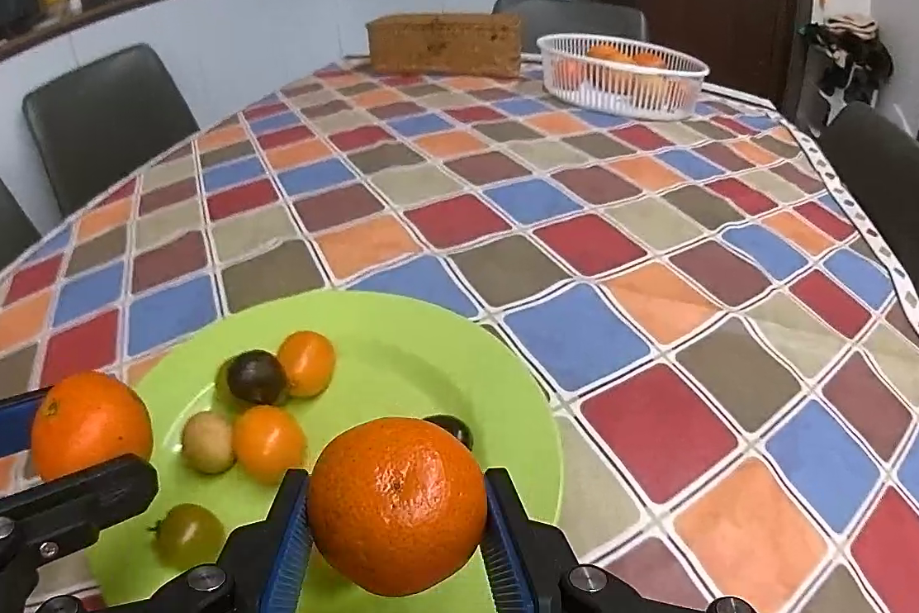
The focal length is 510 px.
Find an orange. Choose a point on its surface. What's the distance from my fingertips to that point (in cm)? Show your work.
Where the fingertips would meet: pixel (400, 485), depth: about 12.9 cm
Orange: pixel (395, 500), depth: about 9.9 cm
Ahead = object depth - fingertip depth = 9.9 - 12.9 = -3.0 cm
Right of the fingertips: about -0.1 cm
Down from the fingertips: about -0.5 cm
Total distance = sqrt(ahead^2 + right^2 + down^2) = sqrt((-3.0)^2 + (-0.1)^2 + (-0.5)^2) = 3.0 cm
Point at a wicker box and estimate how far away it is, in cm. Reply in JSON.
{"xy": [481, 45], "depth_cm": 71.6}
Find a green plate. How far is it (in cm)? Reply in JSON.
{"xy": [409, 358], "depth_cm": 26.7}
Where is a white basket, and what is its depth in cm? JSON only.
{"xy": [628, 90], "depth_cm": 58.2}
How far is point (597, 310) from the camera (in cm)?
30.0
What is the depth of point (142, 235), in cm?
43.5
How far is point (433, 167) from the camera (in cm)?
47.3
